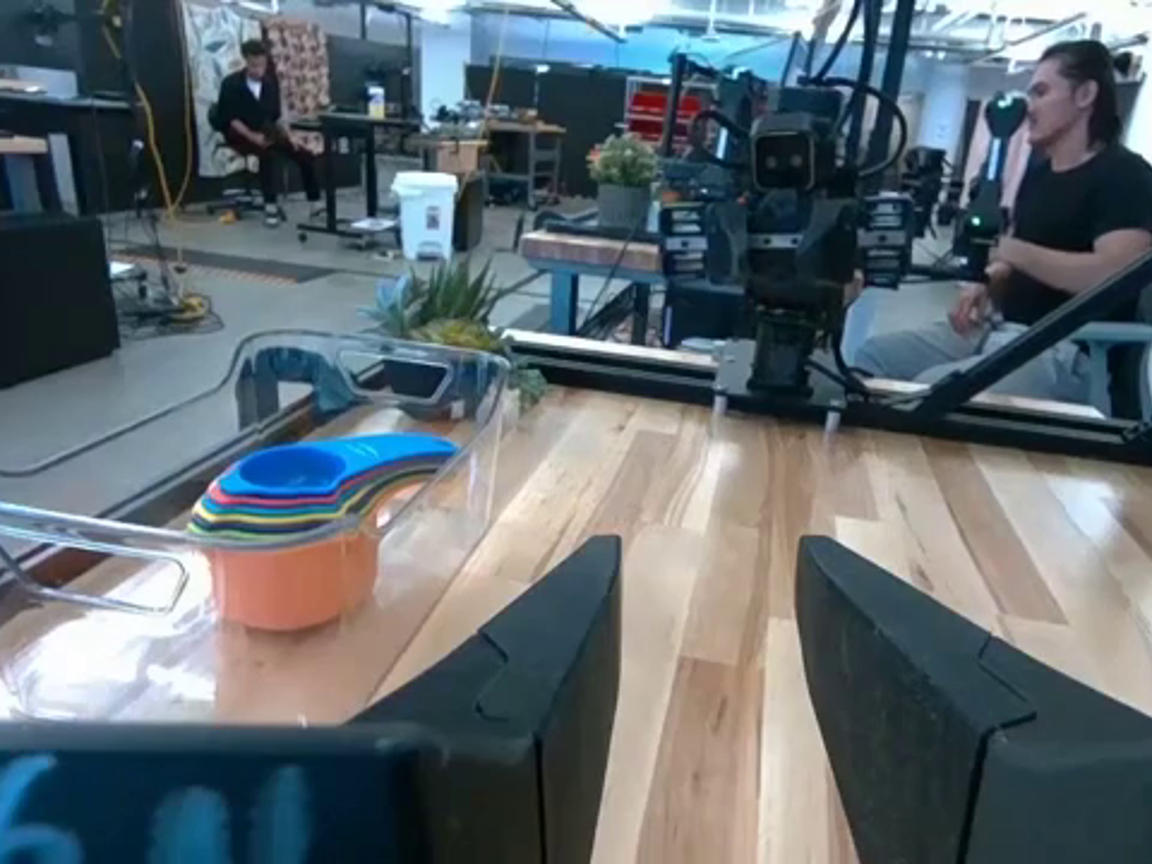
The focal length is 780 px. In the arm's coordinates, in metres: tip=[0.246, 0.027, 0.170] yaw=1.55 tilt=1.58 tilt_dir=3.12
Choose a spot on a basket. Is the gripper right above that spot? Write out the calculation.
Basket: pixel (106, 615)
Spot straight below the gripper: below the picture
Offset right in the picture ≈ -0.268 m
Offset up in the picture ≈ 0.234 m
Picture right, in the arm's axes = (cos(yaw), sin(yaw)) = (cos(1.55), sin(1.55)) = (0.021, 1.000)
Picture up, in the arm's axes = (-sin(yaw), cos(yaw)) = (-1.000, 0.021)
Move = offset right · picture right + offset up · picture up = -0.268 · (0.021, 1.000) + 0.234 · (-1.000, 0.021) = (-0.240, -0.263) m
Target = tip + move = (0.246, 0.027) + (-0.240, -0.263) = (0.006, -0.236) m
Distance to move = √((-0.240)² + (-0.263)²) = 0.356 m
Lined up (within 0.02 m)? 0.356 ≥ 0.02, so no
